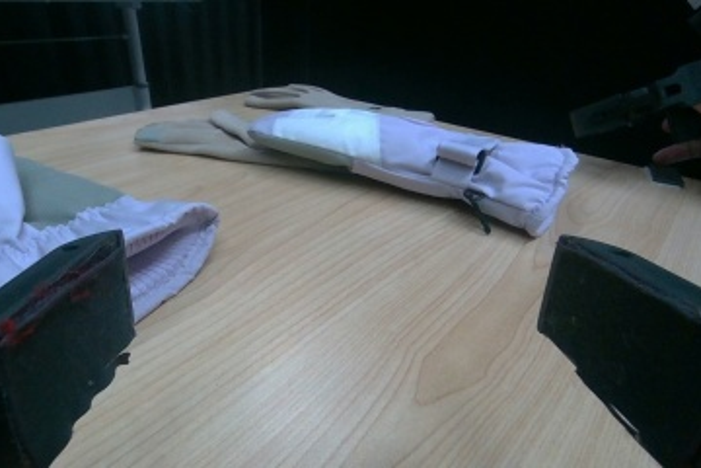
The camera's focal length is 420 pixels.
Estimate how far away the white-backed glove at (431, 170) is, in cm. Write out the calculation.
Actual size ≈ 22.6 cm
Opposite edges: (252, 136), (564, 196)
Size in pixels = √((564 - 252)² + (196 - 136)²) = 318 px
Distance from the camera = focal length × actual size / size in pixels = 420 × 22.6 / 318 = 29.8 cm
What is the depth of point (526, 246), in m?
0.259
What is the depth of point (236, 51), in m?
1.085
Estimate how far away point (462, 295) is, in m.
0.215
